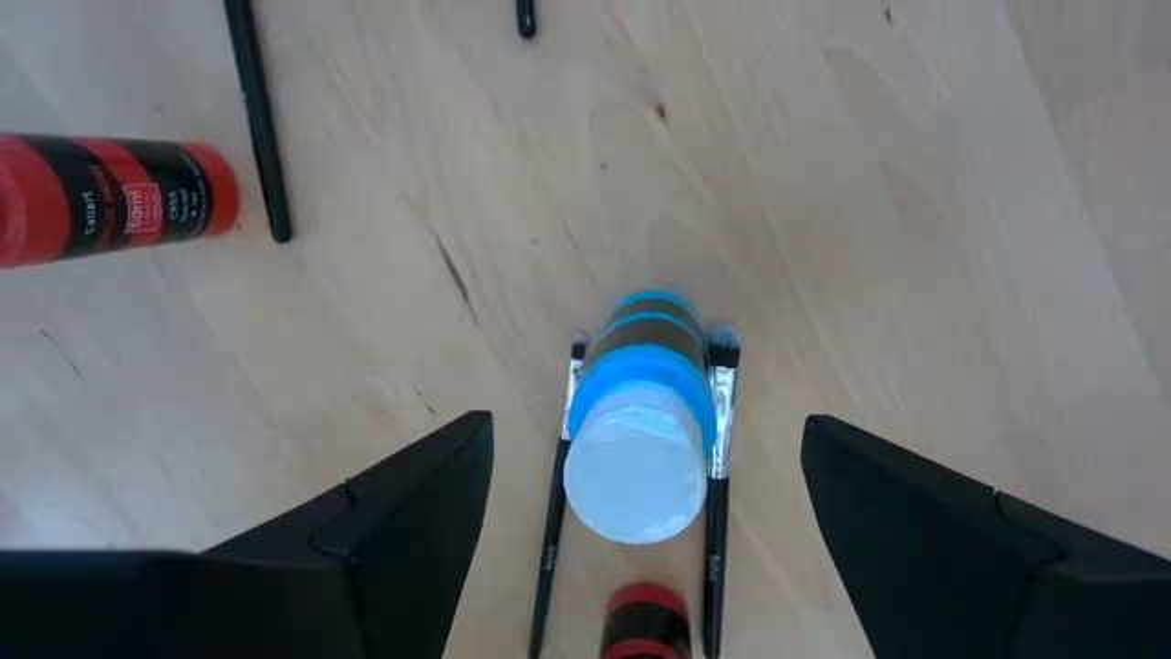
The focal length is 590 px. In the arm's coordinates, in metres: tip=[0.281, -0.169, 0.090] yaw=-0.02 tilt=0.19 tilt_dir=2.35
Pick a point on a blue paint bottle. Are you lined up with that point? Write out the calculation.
Blue paint bottle: at (637, 480)
Going straight down, the gripper lands at: (645, 438)
Offset right in the image ≈ -0.002 m
Offset up in the image ≈ -0.008 m
Image right, in the arm's axes = (cos(yaw), sin(yaw)) = (cos(-0.02), sin(-0.02)) = (1.000, -0.020)
Image up, in the arm's axes = (-sin(yaw), cos(yaw)) = (0.020, 1.000)
Move = offset right × image right + offset up × image up = -0.002 × (1.000, -0.020) + (-0.008) × (0.020, 1.000) = (-0.002, -0.008) m
New position = tip + move = (0.281, -0.169) + (-0.002, -0.008) = (0.279, -0.177) m
Length of the move = √((-0.002)² + (-0.008)²) = 0.008 m
Lined up (within 0.02 m)? 0.008 < 0.02, so yes
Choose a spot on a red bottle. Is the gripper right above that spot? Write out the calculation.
Red bottle: at (110, 198)
Going straight down, the gripper lands at: (645, 438)
Offset right in the image ≈ -0.150 m
Offset up in the image ≈ 0.046 m
Image right, in the arm's axes = (cos(yaw), sin(yaw)) = (cos(-0.02), sin(-0.02)) = (1.000, -0.020)
Image up, in the arm's axes = (-sin(yaw), cos(yaw)) = (0.020, 1.000)
Move = offset right × image right + offset up × image up = -0.150 × (1.000, -0.020) + 0.046 × (0.020, 1.000) = (-0.149, 0.049) m
New position = tip + move = (0.281, -0.169) + (-0.149, 0.049) = (0.132, -0.120) m
Length of the move = √((-0.149)² + 0.049²) = 0.157 m
Lined up (within 0.02 m)? 0.157 ≥ 0.02, so no
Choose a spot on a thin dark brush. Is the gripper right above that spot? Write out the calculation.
Thin dark brush: at (547, 531)
Going straight down, the gripper lands at: (645, 438)
Offset right in the image ≈ -0.041 m
Offset up in the image ≈ -0.080 m
Image right, in the arm's axes = (cos(yaw), sin(yaw)) = (cos(-0.02), sin(-0.02)) = (1.000, -0.020)
Image up, in the arm's axes = (-sin(yaw), cos(yaw)) = (0.020, 1.000)
Move = offset right × image right + offset up × image up = -0.041 × (1.000, -0.020) + (-0.080) × (0.020, 1.000) = (-0.043, -0.079) m
New position = tip + move = (0.281, -0.169) + (-0.043, -0.079) = (0.238, -0.248) m
Length of the move = √((-0.043)² + (-0.079)²) = 0.090 m
Lined up (within 0.02 m)? 0.090 ≥ 0.02, so no
